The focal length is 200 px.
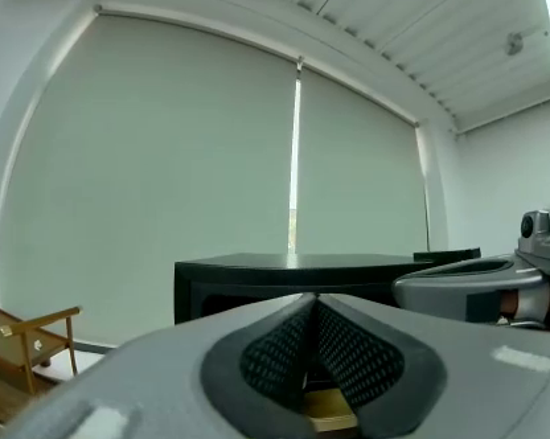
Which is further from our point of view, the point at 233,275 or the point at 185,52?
the point at 185,52

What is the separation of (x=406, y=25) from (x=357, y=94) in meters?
0.829

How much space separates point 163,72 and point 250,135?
720mm

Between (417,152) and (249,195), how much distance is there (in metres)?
2.201

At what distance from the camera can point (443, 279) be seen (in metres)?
0.107

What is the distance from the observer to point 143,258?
3.158 feet

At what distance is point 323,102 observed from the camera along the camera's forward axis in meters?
1.484

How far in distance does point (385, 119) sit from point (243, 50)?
5.244 ft

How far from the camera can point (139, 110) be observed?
0.980m

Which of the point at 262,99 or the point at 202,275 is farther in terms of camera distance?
the point at 262,99

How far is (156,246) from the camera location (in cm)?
99.1

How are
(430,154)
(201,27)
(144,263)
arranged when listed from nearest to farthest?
(144,263) < (201,27) < (430,154)

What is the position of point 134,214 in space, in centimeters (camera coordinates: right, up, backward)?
(-72.9, 1.2, -96.0)

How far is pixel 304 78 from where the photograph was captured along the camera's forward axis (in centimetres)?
143.8

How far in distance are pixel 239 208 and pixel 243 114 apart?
0.624 meters

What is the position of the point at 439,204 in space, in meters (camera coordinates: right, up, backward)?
(1.897, 0.144, -1.832)

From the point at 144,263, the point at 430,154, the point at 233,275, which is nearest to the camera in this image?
the point at 233,275

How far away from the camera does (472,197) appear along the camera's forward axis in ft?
6.795

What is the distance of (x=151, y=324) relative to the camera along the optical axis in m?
0.941

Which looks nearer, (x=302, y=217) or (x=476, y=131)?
(x=302, y=217)

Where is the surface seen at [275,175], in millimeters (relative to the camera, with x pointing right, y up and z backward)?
(0, 285, -1271)

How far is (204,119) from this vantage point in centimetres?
112.1

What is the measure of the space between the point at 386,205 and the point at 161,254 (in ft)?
5.822
